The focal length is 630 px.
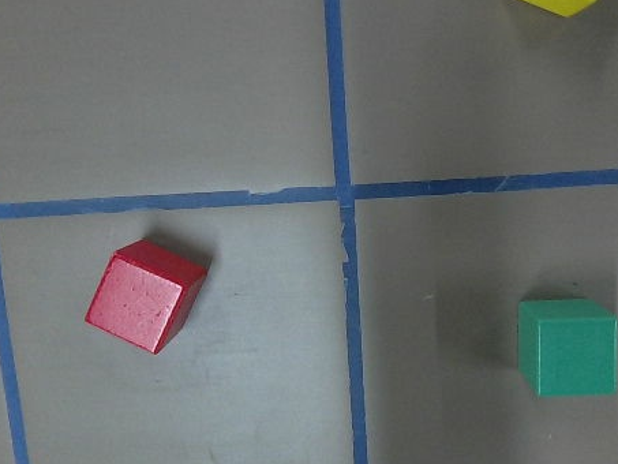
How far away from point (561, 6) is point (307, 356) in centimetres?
27.4

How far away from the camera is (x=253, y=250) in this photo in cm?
42.7

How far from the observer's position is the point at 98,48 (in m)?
0.417

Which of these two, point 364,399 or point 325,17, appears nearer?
point 325,17

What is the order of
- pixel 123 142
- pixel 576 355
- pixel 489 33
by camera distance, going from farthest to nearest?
pixel 123 142 → pixel 489 33 → pixel 576 355

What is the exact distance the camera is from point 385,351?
0.428 m

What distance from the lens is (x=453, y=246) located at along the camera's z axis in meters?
0.415

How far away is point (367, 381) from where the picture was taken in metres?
0.432

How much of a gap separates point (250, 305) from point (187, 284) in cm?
5.7

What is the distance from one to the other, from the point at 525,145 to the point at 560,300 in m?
0.106

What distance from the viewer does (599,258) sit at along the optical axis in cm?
40.9

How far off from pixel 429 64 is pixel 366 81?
0.134 feet

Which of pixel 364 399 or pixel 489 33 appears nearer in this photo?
pixel 489 33

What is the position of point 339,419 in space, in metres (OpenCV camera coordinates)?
(0.021, 0.131, 0.438)

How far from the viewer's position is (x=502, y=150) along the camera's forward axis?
40.5 centimetres

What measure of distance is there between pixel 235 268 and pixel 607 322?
23.9cm

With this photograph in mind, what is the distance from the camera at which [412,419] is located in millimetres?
433

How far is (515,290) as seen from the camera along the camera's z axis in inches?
16.37

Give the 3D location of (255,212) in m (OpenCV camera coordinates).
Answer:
(-0.035, -0.013, 0.423)

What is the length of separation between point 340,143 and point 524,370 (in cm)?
19.1

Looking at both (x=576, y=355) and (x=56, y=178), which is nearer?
(x=576, y=355)

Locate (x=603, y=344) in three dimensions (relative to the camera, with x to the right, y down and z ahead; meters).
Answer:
(0.177, 0.067, 0.365)

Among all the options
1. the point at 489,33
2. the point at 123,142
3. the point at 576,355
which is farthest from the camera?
the point at 123,142
